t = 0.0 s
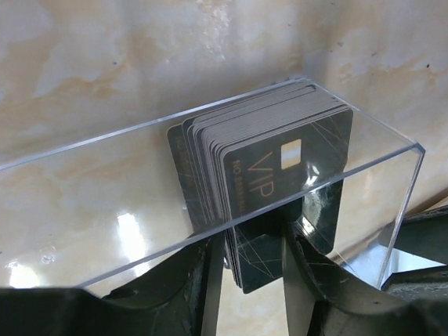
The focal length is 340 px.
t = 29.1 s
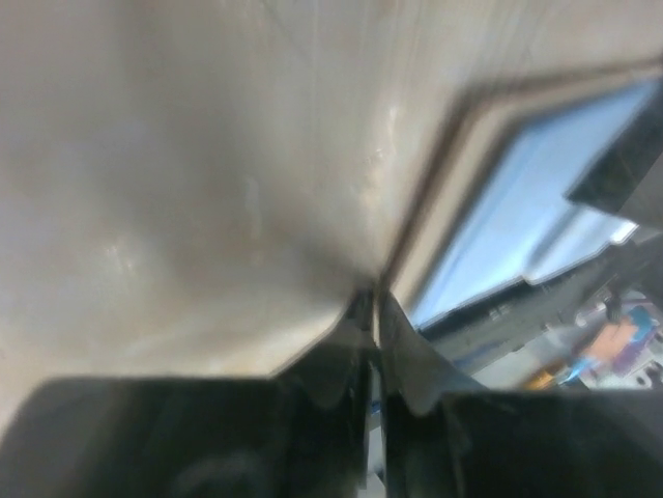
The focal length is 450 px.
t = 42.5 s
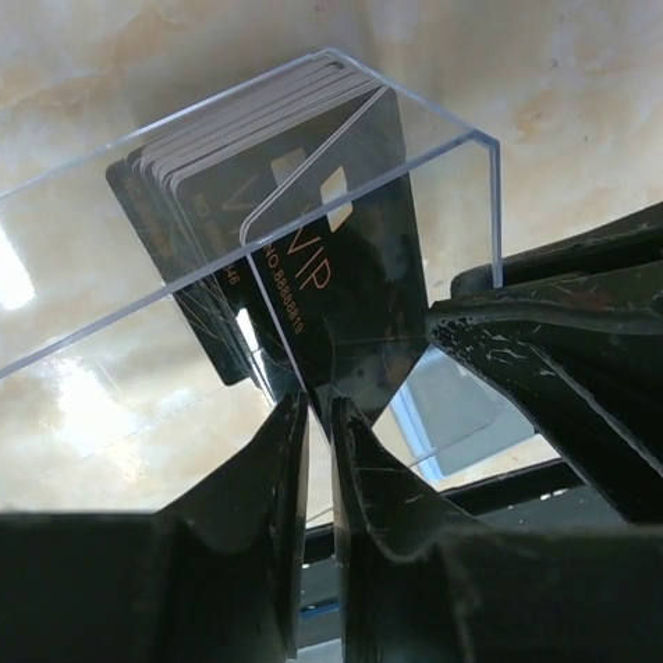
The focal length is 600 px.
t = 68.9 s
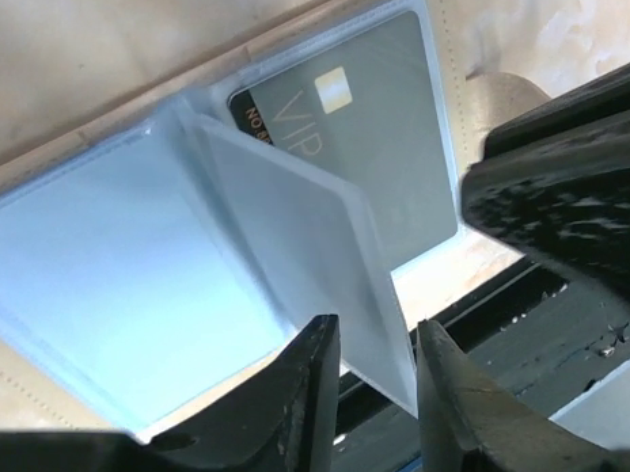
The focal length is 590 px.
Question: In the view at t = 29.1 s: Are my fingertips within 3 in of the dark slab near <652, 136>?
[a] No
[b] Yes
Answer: a

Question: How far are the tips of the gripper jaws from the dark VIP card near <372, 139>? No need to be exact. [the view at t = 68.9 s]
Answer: 2 in

